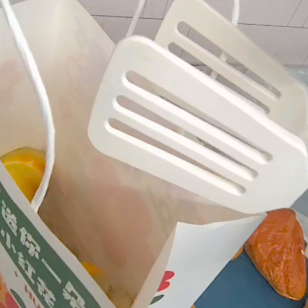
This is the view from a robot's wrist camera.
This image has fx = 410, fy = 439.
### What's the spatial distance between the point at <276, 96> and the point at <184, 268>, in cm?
roughly 9.8 cm

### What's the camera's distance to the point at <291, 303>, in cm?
roughly 50.2 cm

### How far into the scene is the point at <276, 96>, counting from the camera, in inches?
roughly 8.1 in

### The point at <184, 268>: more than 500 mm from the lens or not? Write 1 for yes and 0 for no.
0

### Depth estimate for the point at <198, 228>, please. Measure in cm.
roughly 20.1 cm

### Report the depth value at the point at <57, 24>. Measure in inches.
roughly 12.2 in

